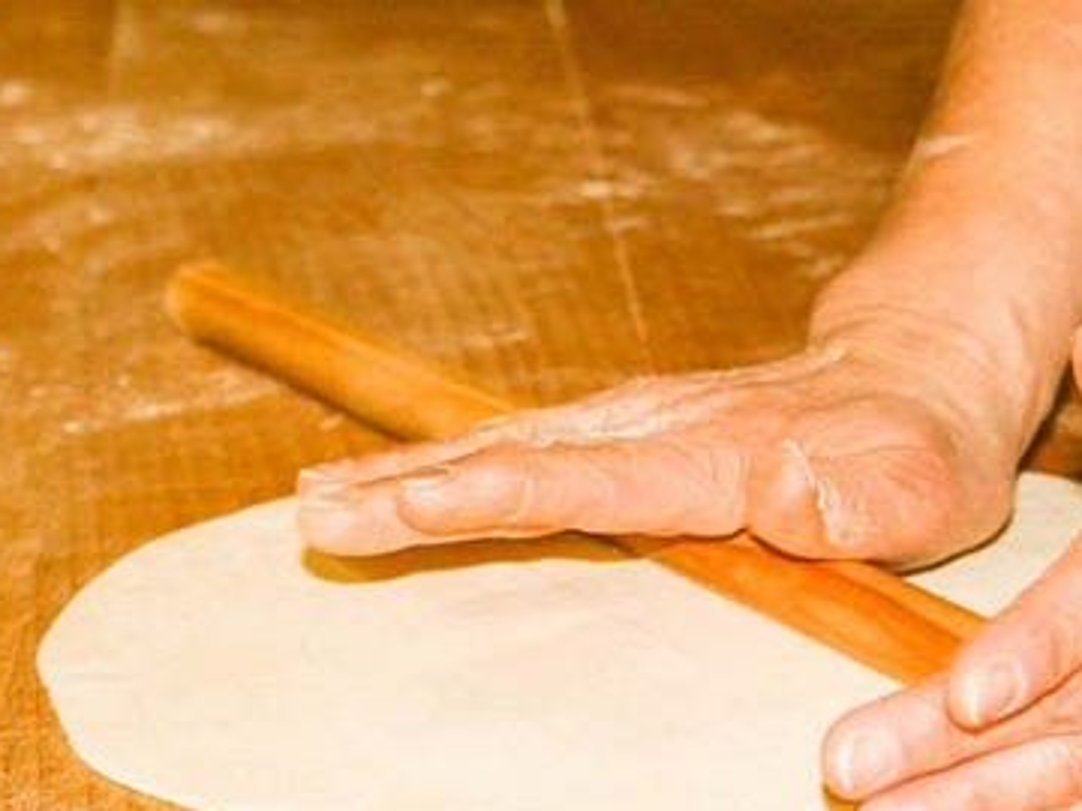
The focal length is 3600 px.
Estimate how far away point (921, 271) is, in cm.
95.2
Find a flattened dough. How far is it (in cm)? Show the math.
Pixel: (482, 692)
Endpoints: (49, 683), (1014, 593)
Apparent size = sqrt((1014 - 49)**2 + (683 - 593)**2) = 969 px
True size ~ 23.6 cm
Distance from the camera = focal length * true size / apparent size = 3600 * 23.6 / 969 = 87.7 cm
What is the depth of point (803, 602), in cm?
88.3
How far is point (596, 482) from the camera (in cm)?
86.6
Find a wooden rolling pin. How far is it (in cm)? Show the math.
Pixel: (455, 403)
Endpoints: (172, 283), (948, 656)
Apparent size = sqrt((948 - 172)**2 + (656 - 283)**2) = 861 px
True size ~ 22.6 cm
Distance from the camera = focal length * true size / apparent size = 3600 * 22.6 / 861 = 94.5 cm
